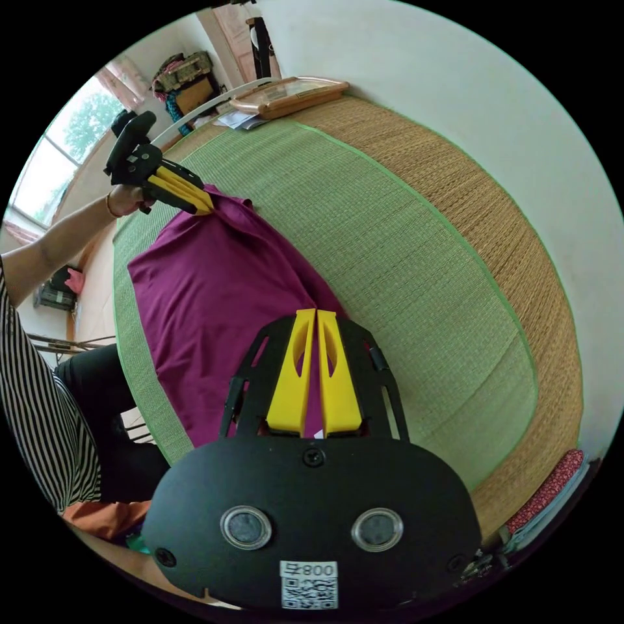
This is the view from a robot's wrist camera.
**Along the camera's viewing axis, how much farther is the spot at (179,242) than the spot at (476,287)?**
Approximately 9.6 centimetres.

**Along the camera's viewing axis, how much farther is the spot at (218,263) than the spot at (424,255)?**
Approximately 4.8 centimetres.

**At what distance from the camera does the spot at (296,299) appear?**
I'd estimate 32.8 centimetres.

